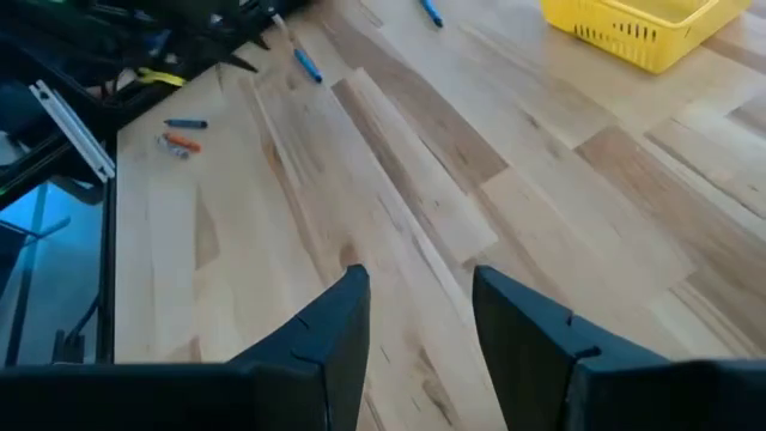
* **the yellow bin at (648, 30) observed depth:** 276 mm
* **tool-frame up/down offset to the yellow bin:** Up: 83 mm
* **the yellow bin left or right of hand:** Right
